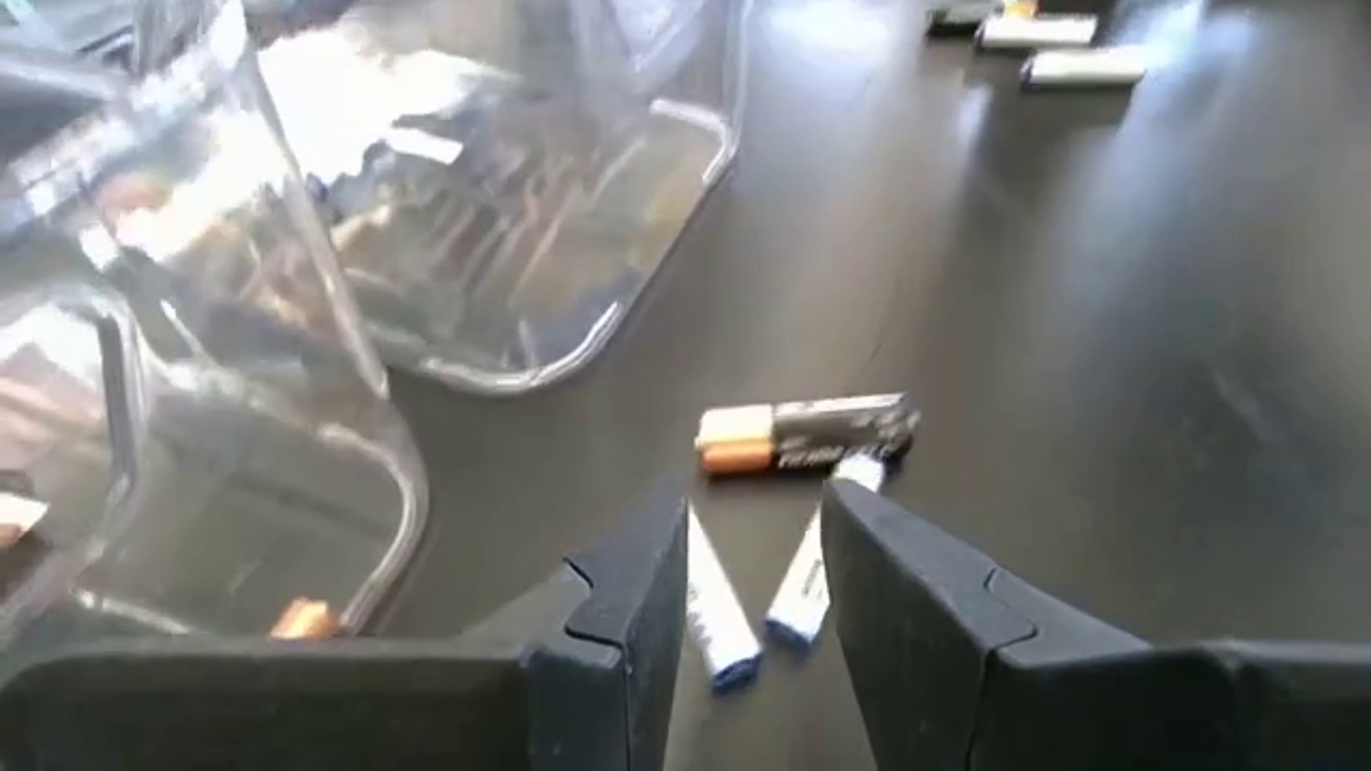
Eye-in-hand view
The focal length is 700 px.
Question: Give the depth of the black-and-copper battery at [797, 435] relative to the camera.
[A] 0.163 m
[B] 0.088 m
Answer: [A]

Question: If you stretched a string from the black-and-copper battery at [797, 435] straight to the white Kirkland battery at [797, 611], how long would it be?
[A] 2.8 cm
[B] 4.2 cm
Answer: [B]

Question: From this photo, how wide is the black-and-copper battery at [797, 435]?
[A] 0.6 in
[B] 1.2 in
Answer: [A]

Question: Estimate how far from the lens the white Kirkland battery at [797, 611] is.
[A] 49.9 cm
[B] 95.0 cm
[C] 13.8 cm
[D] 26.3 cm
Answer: [C]

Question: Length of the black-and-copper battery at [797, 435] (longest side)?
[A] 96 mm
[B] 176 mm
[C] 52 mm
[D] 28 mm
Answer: [C]

